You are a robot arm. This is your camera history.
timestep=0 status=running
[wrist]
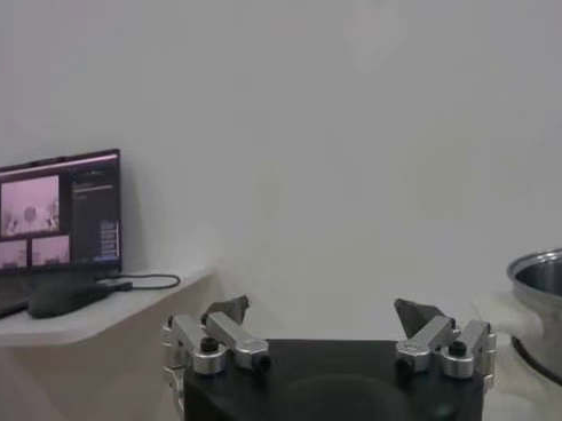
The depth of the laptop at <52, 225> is 83.8 cm.
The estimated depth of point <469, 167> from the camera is 63.7 cm.
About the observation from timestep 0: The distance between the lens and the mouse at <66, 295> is 53.0 cm.
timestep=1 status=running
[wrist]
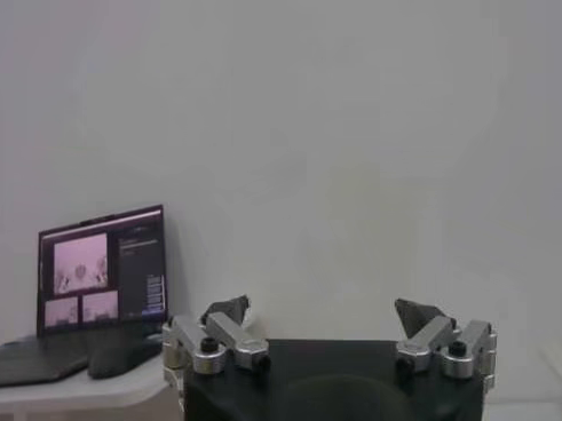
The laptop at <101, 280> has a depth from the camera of 86.4 cm.
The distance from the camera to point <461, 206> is 65.0 cm.
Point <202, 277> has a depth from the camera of 82.8 cm.
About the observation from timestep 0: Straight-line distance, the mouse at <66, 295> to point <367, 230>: 48.8 cm.
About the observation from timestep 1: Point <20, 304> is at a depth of 100.3 cm.
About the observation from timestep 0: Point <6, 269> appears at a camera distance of 86.8 cm.
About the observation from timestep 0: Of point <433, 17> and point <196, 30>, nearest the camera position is point <433, 17>.
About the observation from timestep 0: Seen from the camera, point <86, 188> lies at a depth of 81.6 cm.
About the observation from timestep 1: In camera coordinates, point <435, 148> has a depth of 66.9 cm.
